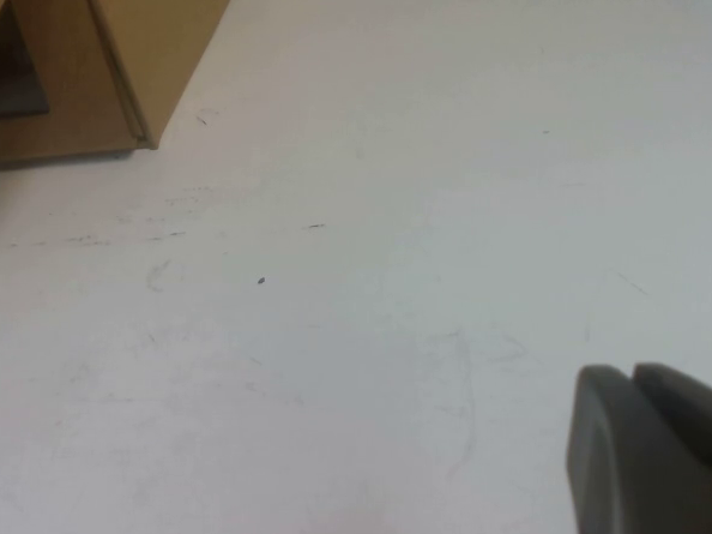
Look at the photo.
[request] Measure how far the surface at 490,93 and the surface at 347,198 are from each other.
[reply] 139mm
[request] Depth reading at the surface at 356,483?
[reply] 265mm
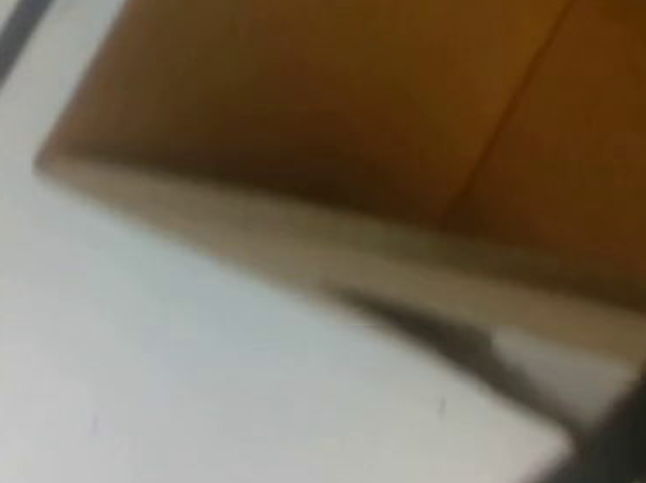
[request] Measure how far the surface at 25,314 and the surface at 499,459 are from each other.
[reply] 270mm
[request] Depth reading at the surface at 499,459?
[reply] 405mm
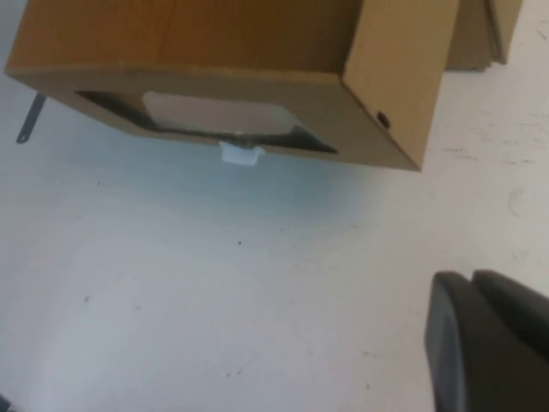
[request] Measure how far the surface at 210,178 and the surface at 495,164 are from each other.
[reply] 293mm
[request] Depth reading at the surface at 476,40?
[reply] 454mm
